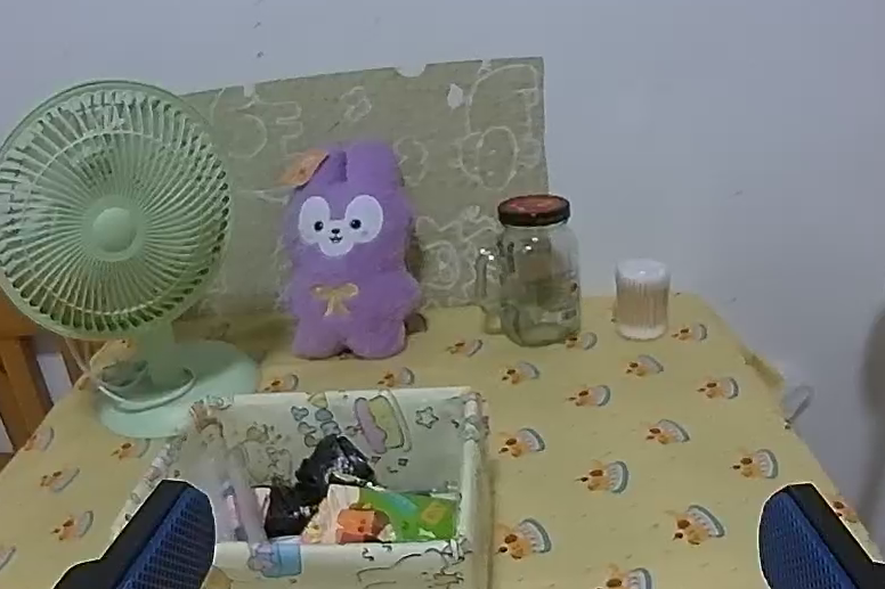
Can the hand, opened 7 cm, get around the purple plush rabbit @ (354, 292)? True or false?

False

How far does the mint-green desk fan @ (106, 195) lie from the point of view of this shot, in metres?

Approximately 0.477 m

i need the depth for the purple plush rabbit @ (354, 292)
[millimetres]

Approximately 689 mm

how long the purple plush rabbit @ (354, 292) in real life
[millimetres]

Approximately 219 mm

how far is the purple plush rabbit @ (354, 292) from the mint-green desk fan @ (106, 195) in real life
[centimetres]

Approximately 27.5 cm

